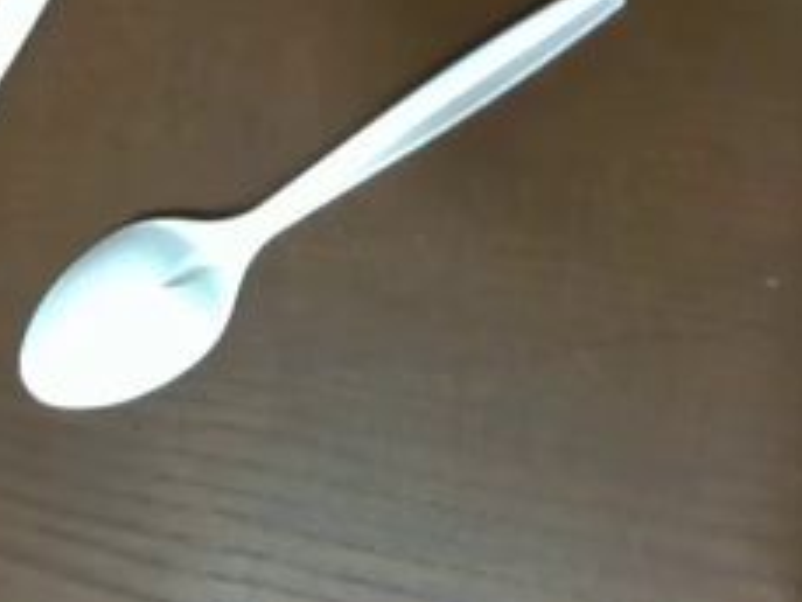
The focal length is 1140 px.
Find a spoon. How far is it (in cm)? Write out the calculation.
Location: (134, 313)
Edge pixels: (30, 391), (537, 10)
Size in pixels = sqrt((537 - 30)^2 + (391 - 10)^2) = 634 px
Real size ≈ 15.2 cm
Distance = focal length * real size / size in pixels = 1140 * 15.2 / 634 = 27.3 cm
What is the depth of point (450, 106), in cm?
26.6
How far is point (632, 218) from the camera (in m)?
0.26
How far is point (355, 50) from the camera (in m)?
0.27
